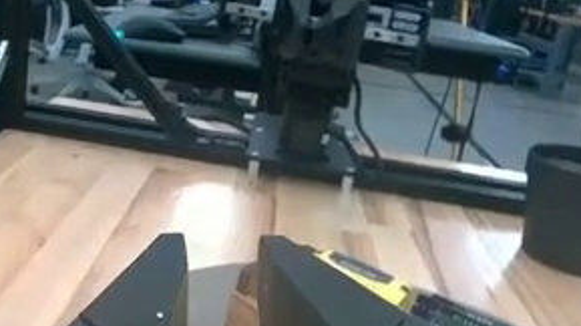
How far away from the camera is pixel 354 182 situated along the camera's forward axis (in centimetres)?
78.2

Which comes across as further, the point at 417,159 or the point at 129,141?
the point at 417,159

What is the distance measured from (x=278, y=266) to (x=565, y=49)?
5596 millimetres

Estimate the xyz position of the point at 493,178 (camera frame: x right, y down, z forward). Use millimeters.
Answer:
(240, 18, 854)

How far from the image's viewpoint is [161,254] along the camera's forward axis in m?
0.094

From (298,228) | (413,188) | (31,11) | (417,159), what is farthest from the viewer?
(417,159)

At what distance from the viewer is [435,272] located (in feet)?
1.978

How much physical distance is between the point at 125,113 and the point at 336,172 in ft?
0.922

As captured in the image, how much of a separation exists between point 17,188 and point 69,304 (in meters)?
0.214

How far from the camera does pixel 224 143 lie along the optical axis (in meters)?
0.775

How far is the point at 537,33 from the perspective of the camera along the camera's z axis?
5.242m

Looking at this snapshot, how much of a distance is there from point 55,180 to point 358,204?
12.77 inches

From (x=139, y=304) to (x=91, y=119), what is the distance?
0.761 m

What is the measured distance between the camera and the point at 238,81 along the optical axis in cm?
110.7

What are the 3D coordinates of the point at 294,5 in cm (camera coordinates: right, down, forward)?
(0.1, -13.4, 56.1)

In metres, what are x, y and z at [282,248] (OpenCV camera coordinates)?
(-0.002, 0.013, 0.102)

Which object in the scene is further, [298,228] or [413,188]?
[413,188]

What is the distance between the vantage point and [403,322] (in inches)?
3.05

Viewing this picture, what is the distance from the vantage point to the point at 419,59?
59.7cm

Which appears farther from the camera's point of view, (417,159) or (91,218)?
(417,159)

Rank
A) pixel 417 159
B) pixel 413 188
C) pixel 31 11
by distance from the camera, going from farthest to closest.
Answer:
pixel 417 159 → pixel 413 188 → pixel 31 11

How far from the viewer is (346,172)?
76.5 cm

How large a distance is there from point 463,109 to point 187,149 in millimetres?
825
